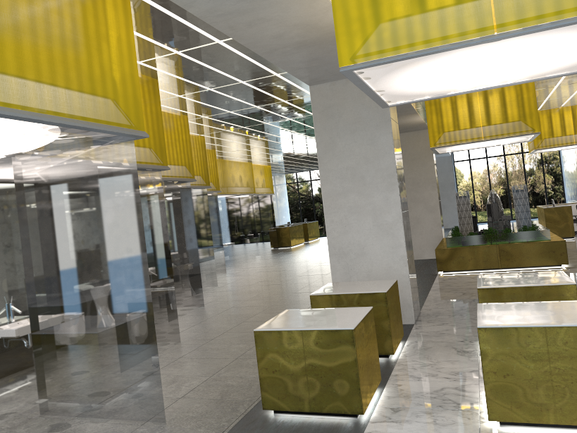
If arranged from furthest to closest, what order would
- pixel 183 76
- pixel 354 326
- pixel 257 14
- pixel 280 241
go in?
pixel 280 241 > pixel 183 76 > pixel 257 14 > pixel 354 326

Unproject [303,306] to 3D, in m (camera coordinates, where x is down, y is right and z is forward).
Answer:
(2.46, 0.35, 16.90)

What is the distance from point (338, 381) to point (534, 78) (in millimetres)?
5250

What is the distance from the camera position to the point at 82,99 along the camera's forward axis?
21.7 feet

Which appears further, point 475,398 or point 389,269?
point 389,269

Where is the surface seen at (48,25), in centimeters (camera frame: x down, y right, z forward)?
(-207, -255, 612)

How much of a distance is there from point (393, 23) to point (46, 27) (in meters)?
3.71

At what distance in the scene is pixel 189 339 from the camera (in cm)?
1343

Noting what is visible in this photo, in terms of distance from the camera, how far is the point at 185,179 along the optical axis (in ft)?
57.9

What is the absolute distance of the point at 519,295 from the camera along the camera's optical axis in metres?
9.99

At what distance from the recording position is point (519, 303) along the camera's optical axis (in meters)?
8.47

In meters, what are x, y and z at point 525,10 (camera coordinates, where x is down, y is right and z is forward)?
(-1.99, 2.24, 6.44)

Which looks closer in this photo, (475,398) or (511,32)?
(511,32)

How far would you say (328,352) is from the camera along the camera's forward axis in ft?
25.3

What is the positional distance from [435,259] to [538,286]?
55.2 ft

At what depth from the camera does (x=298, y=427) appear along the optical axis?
7592 mm

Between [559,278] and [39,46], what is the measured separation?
849 cm

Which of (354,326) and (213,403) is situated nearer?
(354,326)

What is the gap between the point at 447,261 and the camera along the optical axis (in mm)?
21265

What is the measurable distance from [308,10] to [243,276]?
1874 cm

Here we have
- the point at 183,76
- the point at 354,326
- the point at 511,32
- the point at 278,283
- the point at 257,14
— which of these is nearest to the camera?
the point at 511,32

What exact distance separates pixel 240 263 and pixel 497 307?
2605 cm

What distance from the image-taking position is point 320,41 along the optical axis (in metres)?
10.3
